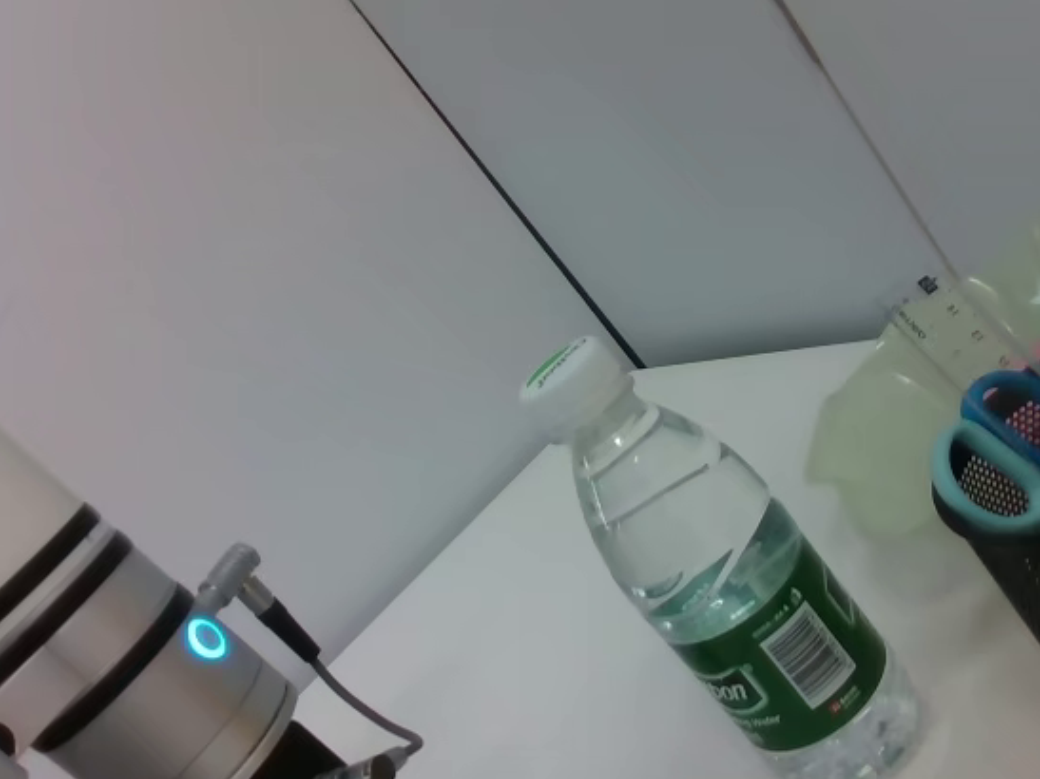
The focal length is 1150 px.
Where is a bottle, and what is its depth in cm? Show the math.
Location: (698, 544)
Endpoints: (550, 357), (883, 774)
Apparent span = √((883 - 550)² + (774 - 357)²) = 534 px
Actual span ≈ 18.0 cm
Depth = focal length · actual span / apparent span = 1150 · 18.0 / 534 = 38.8 cm
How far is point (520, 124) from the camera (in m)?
0.82
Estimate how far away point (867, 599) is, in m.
0.48
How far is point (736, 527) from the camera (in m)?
0.36
